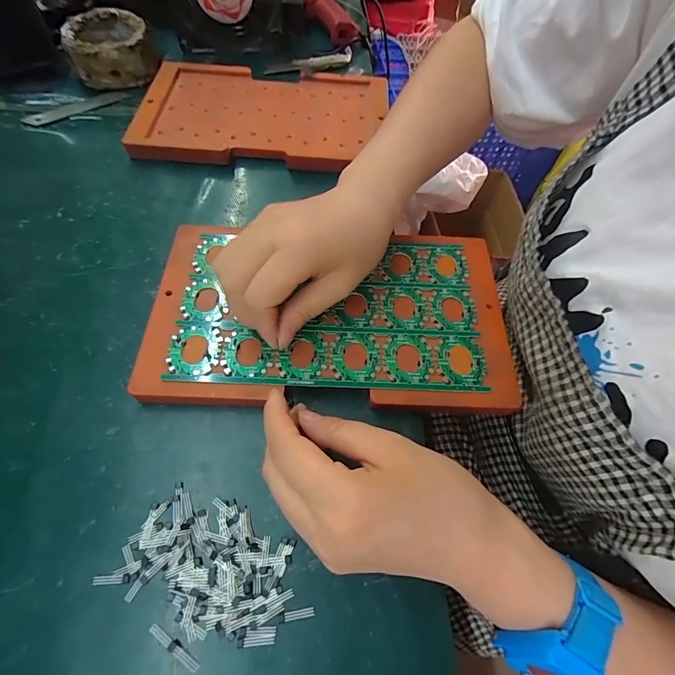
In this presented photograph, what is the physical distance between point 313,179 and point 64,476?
11.76 inches

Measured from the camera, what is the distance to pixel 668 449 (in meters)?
0.152

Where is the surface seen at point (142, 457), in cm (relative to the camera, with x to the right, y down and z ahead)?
(-11.5, 7.1, 22.2)

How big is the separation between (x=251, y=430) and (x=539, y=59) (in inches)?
12.27

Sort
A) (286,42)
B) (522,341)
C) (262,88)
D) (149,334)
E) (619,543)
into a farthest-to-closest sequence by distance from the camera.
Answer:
(286,42), (262,88), (149,334), (522,341), (619,543)

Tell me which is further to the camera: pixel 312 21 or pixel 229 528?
pixel 312 21

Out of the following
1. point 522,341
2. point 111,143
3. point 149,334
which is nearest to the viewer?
point 522,341

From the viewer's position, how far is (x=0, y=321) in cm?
25.9

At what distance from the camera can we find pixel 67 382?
241 mm

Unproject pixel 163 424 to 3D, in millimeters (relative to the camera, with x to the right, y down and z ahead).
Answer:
(-107, 54, 233)

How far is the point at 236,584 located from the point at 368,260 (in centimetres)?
19.3

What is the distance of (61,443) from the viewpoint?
223mm

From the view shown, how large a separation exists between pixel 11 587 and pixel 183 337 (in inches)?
5.92

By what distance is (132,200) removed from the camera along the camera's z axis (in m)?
0.324

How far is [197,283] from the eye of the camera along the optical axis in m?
0.267

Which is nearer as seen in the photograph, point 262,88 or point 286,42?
point 262,88

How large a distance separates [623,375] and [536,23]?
0.239 metres

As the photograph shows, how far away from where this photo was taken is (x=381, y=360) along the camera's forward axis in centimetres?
24.3

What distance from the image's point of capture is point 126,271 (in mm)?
288

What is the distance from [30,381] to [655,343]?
34.1cm

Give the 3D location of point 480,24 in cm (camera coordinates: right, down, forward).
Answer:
(10.9, -23.9, 28.8)

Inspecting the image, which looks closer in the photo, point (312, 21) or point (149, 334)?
point (149, 334)

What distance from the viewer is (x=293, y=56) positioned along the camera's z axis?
43.6 centimetres
